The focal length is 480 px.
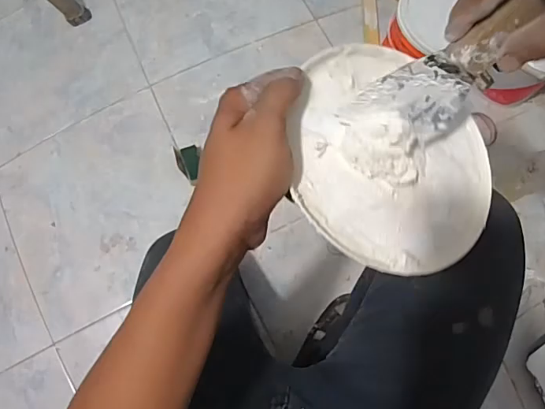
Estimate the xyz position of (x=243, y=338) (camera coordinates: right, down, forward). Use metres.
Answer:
(-0.039, 0.173, 0.610)

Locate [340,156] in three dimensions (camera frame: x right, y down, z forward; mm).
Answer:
(48, -34, 340)

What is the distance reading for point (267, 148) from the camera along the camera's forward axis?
301 millimetres

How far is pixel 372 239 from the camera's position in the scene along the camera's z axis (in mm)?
325

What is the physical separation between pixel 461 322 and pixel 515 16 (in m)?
0.343

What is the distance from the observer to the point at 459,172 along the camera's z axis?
14.56 inches

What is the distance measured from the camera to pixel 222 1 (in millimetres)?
1025

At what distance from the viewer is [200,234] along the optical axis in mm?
291

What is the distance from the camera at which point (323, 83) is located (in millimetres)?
355

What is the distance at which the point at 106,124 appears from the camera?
95.2 centimetres

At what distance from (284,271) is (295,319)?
9.2 cm

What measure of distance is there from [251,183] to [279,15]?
84.7 cm

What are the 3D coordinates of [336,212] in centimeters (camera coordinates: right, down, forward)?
(4.3, 0.6, 32.7)

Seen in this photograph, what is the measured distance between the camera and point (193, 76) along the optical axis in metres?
0.984

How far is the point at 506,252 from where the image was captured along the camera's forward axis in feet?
1.597
